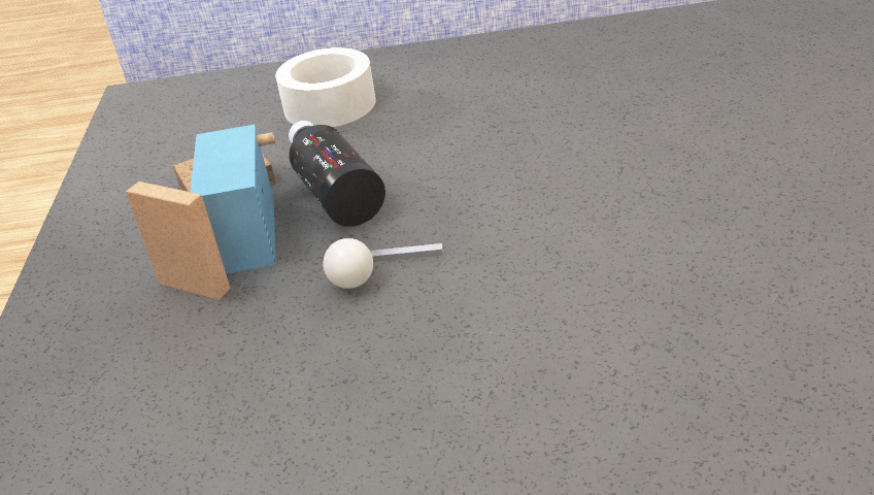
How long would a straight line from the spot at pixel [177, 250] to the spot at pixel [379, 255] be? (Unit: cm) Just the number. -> 17.4
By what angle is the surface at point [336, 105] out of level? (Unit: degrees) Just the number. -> 90
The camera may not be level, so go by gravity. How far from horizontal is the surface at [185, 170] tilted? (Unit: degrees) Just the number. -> 1
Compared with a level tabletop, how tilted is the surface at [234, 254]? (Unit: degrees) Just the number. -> 90
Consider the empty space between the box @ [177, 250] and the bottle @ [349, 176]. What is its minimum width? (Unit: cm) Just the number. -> 10.9
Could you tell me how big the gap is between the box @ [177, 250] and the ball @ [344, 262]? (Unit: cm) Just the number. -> 8.8
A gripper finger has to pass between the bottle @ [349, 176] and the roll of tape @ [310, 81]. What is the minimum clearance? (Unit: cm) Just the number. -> 5.8
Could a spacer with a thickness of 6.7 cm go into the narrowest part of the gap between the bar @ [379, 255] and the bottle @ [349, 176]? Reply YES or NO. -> NO
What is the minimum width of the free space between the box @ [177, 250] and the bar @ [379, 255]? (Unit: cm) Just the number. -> 10.1
